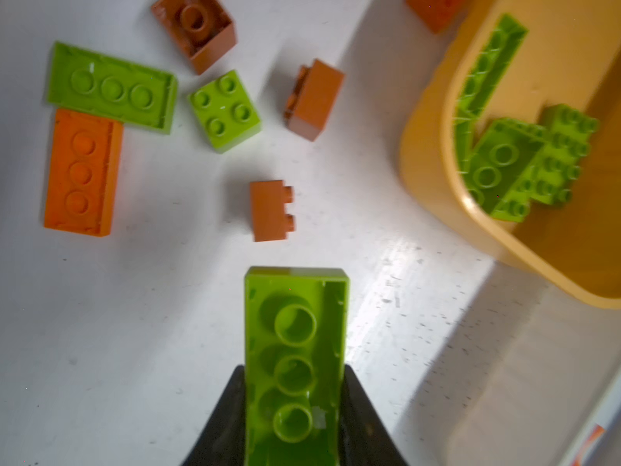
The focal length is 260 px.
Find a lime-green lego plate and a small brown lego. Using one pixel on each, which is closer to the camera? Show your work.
Lime-green lego plate: at (295, 299), depth ≈ 8.0 cm
Small brown lego: at (271, 195), depth ≈ 14.7 cm
Comparison: 8.0 < 14.7
Closer to the camera: lime-green lego plate
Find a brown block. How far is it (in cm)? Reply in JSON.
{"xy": [196, 21], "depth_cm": 14.7}
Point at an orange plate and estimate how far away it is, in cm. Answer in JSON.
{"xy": [88, 138], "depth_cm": 15.4}
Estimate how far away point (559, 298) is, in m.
0.191
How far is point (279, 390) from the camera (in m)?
0.083
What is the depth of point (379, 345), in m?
0.195
